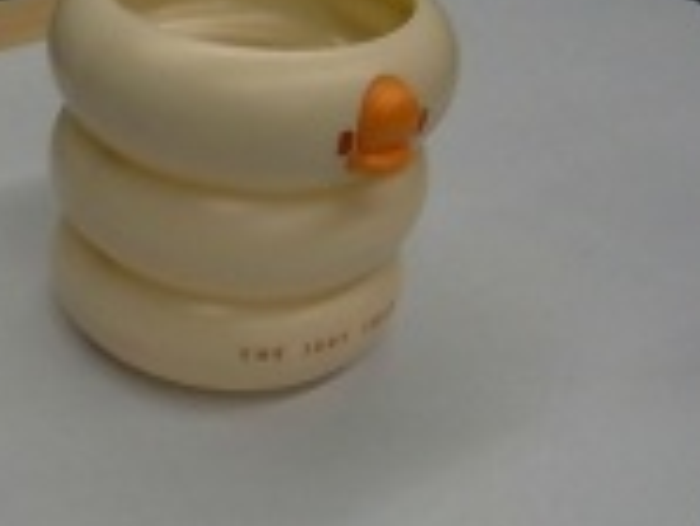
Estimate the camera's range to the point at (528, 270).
The camera is 36.2cm from the point at (528, 270).
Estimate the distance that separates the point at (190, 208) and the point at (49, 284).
Somewhere around 8.8cm.
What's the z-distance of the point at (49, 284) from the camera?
Close to 31.0cm.
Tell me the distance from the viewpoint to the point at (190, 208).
It's roughly 24.5cm from the lens.
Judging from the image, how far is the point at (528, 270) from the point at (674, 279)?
~4.9cm
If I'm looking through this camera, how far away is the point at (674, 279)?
Roughly 37.3cm.
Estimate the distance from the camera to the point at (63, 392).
Looks like 27.2cm.
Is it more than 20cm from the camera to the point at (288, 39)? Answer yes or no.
yes
